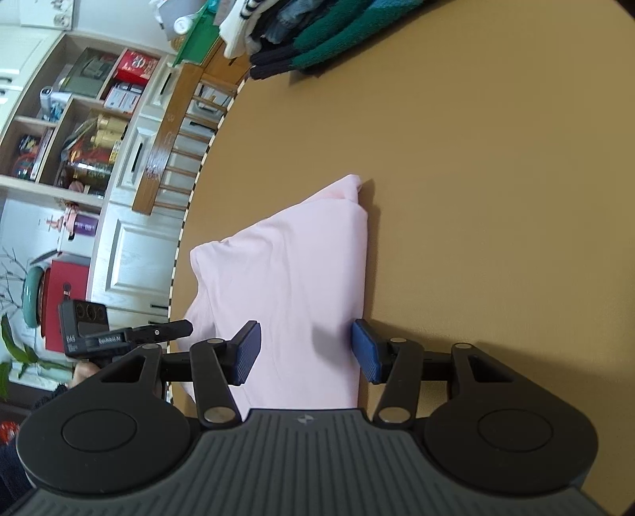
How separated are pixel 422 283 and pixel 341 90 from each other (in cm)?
17.9

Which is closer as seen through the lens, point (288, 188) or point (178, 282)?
point (288, 188)

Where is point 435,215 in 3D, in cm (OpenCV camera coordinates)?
(6.0, -2.4, 13.4)

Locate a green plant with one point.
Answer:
(16, 357)

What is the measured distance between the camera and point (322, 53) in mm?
226

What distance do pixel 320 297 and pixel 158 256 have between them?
4.035ft

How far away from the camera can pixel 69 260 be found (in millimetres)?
1001

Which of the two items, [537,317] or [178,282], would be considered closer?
[537,317]

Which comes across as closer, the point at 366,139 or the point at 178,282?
the point at 366,139

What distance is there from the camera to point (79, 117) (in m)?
1.042

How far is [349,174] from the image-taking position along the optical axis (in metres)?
0.190

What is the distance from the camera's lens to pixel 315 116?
0.243m

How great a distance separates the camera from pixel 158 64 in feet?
3.817

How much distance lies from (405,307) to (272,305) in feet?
0.306

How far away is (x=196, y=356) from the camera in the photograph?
0.083m

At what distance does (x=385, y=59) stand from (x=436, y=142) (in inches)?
4.01

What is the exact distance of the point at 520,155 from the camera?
100 millimetres

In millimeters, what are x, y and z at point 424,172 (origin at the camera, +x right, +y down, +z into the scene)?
(59, -49, 143)
